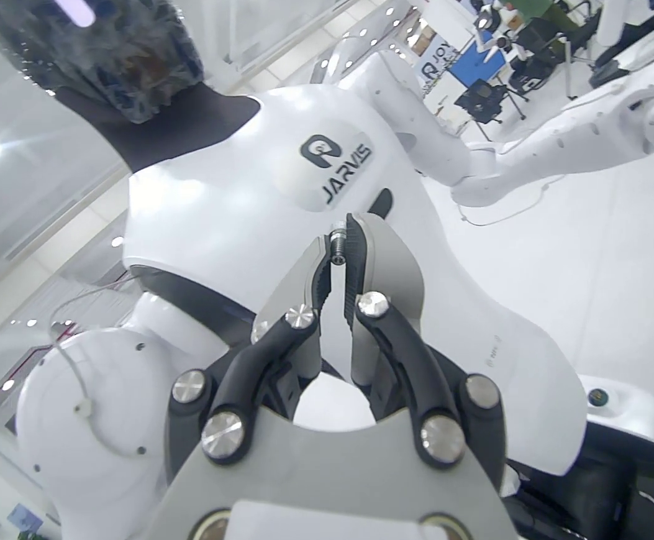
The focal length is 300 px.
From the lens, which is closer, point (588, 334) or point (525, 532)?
point (525, 532)

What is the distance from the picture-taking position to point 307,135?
24.2 centimetres

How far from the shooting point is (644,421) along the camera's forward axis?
0.660 meters

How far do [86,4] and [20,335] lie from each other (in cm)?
492.6

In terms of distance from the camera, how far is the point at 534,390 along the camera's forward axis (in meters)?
0.373

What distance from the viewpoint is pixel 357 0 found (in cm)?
452.8

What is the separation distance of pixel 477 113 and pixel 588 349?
11.632 ft

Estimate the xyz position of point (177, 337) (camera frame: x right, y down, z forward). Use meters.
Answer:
(-0.126, 0.058, 0.261)

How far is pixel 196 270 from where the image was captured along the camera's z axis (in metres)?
0.228

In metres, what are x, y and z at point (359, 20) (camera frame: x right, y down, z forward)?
(0.606, -4.266, 4.542)

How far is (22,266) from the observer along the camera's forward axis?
3377 millimetres

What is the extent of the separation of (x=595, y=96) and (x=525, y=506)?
3.026 feet

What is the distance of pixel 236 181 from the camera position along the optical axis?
0.773ft

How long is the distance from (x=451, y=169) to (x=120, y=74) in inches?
20.57

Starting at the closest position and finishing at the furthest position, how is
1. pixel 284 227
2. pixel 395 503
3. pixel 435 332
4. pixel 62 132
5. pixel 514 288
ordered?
1. pixel 395 503
2. pixel 284 227
3. pixel 435 332
4. pixel 514 288
5. pixel 62 132

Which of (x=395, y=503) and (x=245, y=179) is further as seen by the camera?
(x=245, y=179)

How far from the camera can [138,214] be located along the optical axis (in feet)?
0.859

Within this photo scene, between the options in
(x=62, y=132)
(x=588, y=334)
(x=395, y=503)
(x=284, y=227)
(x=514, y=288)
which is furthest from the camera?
(x=62, y=132)

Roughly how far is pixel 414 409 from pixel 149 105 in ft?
1.069

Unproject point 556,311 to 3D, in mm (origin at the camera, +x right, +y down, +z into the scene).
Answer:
(1222, 218, 1563)

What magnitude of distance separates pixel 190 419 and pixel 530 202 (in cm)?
279.5

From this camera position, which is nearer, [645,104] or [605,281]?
[645,104]

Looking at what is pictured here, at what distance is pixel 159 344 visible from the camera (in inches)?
10.14
